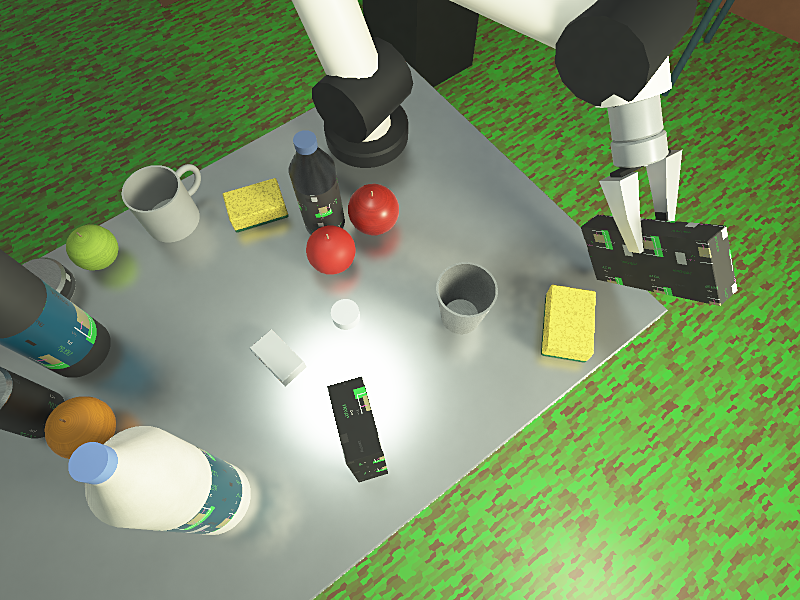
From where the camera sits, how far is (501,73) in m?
2.217

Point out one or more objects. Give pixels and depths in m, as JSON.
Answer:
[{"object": "box", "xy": [357, 429], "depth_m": 0.563}, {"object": "bottle", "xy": [160, 483], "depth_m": 0.467}]

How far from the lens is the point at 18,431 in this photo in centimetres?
68.8

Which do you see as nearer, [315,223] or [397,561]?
[315,223]

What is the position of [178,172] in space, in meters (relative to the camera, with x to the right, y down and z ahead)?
(-0.339, -0.195, 0.828)

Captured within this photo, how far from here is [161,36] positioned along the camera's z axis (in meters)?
2.329

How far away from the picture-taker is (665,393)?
1650mm

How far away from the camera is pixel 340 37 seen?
2.456 ft

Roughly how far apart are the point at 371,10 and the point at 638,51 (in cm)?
175.8

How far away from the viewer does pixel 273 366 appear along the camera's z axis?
747 mm

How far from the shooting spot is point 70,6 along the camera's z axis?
7.925ft

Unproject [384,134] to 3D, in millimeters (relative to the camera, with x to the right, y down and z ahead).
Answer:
(-26, -277, 905)

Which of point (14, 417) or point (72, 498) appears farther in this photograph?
point (72, 498)

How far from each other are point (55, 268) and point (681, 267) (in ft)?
2.848

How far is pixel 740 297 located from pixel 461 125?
1340 millimetres

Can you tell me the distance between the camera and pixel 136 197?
2.749ft

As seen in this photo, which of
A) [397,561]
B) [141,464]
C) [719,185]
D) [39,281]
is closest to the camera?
[141,464]

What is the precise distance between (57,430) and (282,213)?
0.428 meters
